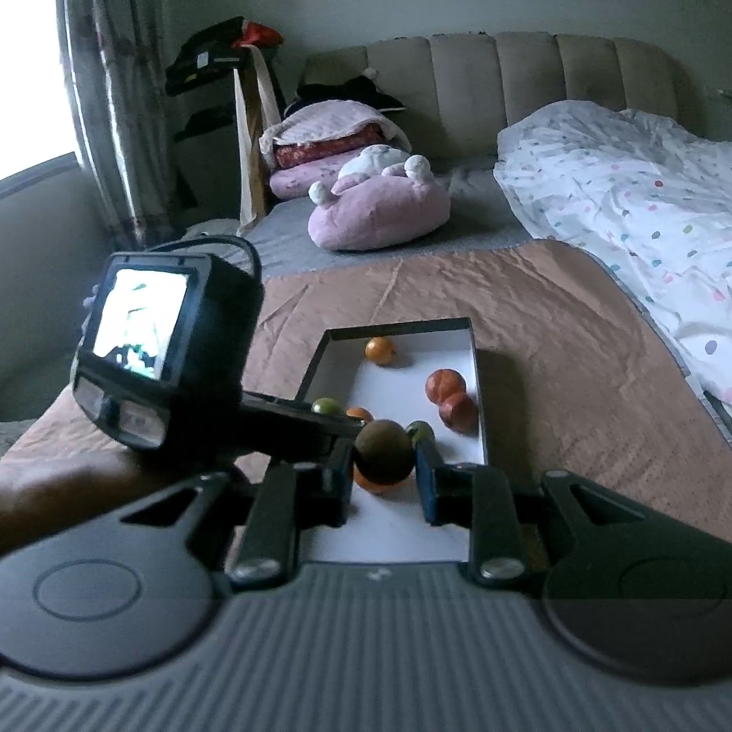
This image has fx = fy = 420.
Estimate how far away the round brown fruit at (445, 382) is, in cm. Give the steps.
Physical size ≈ 3.9 cm
Opposite edges: (426, 392), (461, 376)
Size in the image = √((461 − 426)² + (392 − 376)²) = 38 px
Distance from the camera = focal length × physical size / size in the image = 420 × 3.9 / 38 = 43.1 cm
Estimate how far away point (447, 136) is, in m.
1.825
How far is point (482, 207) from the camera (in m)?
1.014
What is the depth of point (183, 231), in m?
1.566
